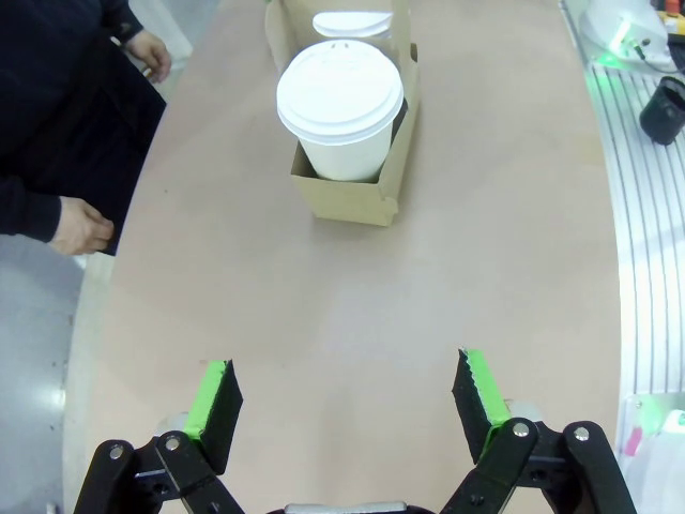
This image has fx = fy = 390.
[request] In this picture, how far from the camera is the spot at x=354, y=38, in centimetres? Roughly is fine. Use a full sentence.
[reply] The range from the camera to the spot at x=354, y=38 is 27 centimetres.
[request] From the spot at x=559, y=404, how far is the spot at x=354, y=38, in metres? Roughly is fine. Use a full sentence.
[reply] Taking depth into account, the spot at x=559, y=404 and the spot at x=354, y=38 are 0.37 metres apart.
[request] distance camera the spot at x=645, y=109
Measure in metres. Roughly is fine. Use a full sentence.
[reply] The z-distance from the camera to the spot at x=645, y=109 is 0.51 metres.
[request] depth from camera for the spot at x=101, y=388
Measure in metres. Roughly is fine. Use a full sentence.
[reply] The depth of the spot at x=101, y=388 is 0.41 metres.
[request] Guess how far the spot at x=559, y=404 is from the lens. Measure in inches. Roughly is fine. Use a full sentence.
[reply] The z-distance from the camera to the spot at x=559, y=404 is 12 inches.
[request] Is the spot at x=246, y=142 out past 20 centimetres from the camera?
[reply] Yes.
